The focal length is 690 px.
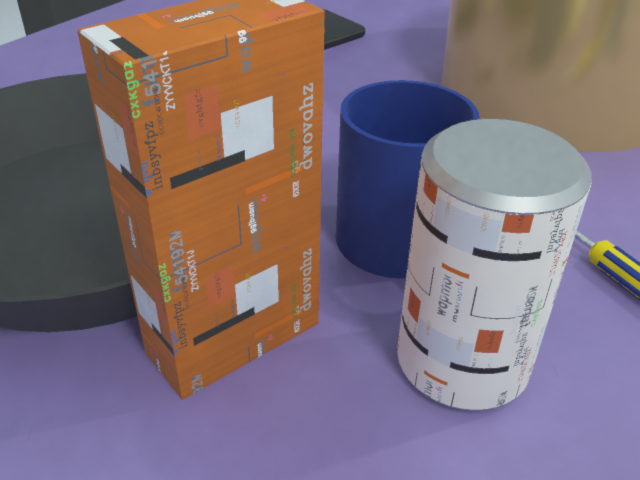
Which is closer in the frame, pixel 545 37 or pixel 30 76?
pixel 545 37

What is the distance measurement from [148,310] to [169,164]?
87 mm

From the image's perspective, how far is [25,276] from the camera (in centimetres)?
38.5

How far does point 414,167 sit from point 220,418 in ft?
0.51

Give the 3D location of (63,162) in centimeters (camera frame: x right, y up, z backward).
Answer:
(-17.9, 5.4, -47.8)

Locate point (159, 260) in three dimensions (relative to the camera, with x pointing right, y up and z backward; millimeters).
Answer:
(-63, -8, -270)

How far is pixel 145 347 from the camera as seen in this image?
1.120 ft

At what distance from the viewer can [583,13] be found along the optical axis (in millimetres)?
445

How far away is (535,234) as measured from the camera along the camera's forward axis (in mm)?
254

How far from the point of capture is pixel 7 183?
0.46 m

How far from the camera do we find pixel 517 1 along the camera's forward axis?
463mm

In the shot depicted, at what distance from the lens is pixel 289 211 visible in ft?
1.00

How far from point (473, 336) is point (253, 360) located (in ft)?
0.38

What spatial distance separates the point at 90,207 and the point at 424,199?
0.819ft

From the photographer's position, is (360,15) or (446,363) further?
(360,15)

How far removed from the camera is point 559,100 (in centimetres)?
48.6

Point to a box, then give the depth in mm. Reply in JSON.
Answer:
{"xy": [214, 175], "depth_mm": 266}

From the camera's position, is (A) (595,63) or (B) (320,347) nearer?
(B) (320,347)
